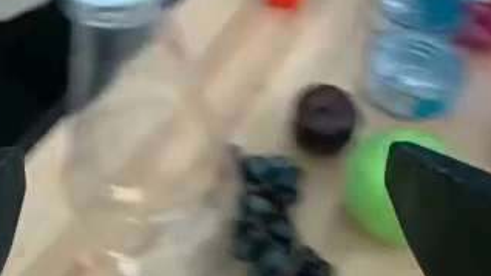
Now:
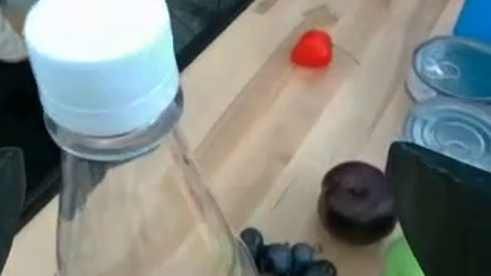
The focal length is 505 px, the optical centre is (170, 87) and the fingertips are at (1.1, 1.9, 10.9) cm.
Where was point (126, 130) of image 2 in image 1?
[130, 1]
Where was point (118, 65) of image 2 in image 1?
out of view
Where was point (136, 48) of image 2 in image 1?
out of view
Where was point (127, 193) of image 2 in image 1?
[129, 62]
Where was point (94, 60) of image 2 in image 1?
out of view
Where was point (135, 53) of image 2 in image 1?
out of view
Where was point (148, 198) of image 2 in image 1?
[146, 66]
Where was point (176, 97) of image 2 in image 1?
out of view
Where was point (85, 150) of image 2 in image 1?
[101, 22]
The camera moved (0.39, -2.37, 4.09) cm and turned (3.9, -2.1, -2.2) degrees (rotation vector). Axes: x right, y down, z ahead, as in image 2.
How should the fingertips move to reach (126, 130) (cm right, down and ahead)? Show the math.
Match in image 1: (130, 1)
Lens distortion: small
With the camera's turn undone = (130, 1) rotated by (-3.9, 2.1, 2.2) degrees = (152, 35)
Disparity in y = 35 - 130 = -95 px
Pixels from centre = 35 - 87 = -52 px
Depth = (focal length * move down - pixels from centre * move ahead) / disparity = (505 * (-2.37) - (-52) * 4.09) / (-95) = (-1196.85 - (-212.68)) / (-95) = -984.17 / (-95) = 10.4 cm
Right of the camera = (x - centre x) * depth / focal length = (126 - 170) * 10.4 / 505 = -0.9 cm
Down from the camera = (y - centre y) * depth / focal length = (130 - 87) * 10.4 / 505 = 0.9 cm
Offset = (right, down, depth) - fingertips = (-0.9, 0.9, 10.4) - (1.1, 1.9, 10.9) = (-2.0, -1.0, -0.5) cm
Between the fingers? maybe
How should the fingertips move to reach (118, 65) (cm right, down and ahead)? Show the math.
Match in image 1: out of view, so can't triangulate
Estimated depth ~ 9.6 cm
Right of the camera = (x - centre x) * depth / focal length = (118 - 170) * 9.6 / 505 = -1.0 cm
Down from the camera = (y - centre y) * depth / focal length = (65 - 87) * 9.6 / 505 = -0.4 cm
Offset = (right, down, depth) - fingertips = (-1.0, -0.4, 9.6) - (1.1, 1.9, 10.9) = (-2.1, -2.3, -1.3) cm
Between the fingers? no
